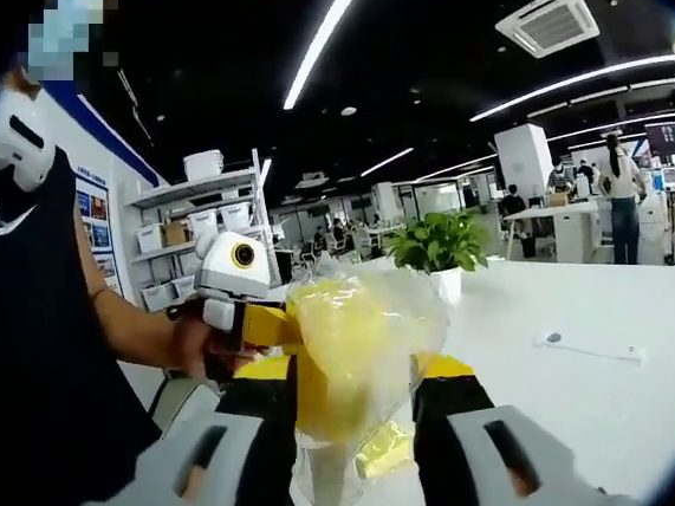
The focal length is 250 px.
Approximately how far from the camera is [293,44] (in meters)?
1.708

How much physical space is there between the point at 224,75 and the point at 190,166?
3.365ft

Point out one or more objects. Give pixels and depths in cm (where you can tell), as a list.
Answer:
- white table (589,416)
- clear plastic bag (352,339)
- small flat strip (589,345)
- potted plant (441,241): 75.0 cm

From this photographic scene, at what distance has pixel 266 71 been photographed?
2039mm

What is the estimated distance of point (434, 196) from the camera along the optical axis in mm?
5265

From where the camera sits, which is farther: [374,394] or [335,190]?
[335,190]

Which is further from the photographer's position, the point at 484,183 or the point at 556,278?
the point at 484,183

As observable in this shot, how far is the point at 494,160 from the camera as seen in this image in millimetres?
4650

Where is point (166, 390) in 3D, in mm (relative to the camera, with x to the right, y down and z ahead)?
(-1691, 1340, 1720)

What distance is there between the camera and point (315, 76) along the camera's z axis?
2.316 meters

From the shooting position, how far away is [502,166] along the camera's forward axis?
4.198 m

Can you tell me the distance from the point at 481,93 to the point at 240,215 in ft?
12.293

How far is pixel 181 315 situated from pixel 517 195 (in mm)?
5381

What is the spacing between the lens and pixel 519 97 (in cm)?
240.4

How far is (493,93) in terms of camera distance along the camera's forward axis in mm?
2691

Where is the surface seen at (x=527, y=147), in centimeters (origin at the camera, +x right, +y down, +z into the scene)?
(371.1, -208.0, 351.1)

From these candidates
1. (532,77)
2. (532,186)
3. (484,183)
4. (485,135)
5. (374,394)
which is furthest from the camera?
(484,183)

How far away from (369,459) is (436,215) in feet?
2.365
